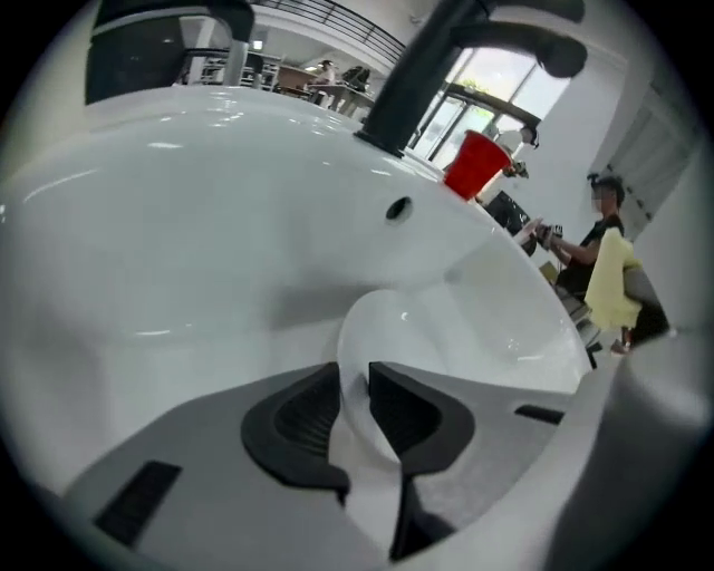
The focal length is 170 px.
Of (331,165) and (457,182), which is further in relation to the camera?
(457,182)

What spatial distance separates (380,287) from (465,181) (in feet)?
0.58

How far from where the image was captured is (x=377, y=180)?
9.5 centimetres

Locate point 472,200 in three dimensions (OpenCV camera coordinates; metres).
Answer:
(0.185, -0.130, 0.218)

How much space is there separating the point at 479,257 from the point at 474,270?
2.4 centimetres

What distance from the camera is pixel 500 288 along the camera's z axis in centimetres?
22.7

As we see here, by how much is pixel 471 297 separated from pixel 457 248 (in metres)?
0.09

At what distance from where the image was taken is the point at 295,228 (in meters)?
0.09

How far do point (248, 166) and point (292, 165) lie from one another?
2.1 centimetres

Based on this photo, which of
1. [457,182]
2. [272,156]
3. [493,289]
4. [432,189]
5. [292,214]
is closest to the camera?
[272,156]

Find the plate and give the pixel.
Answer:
(413, 325)

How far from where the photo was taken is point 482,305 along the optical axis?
22.9 centimetres

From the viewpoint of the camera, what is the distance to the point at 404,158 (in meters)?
0.14

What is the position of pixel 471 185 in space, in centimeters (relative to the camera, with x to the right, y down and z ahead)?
(15.0, -12.5, 17.4)

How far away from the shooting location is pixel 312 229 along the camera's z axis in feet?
0.32

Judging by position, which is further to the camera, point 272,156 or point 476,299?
point 476,299

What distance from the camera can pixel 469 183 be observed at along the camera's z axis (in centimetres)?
17.2

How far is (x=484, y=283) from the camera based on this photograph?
238 millimetres
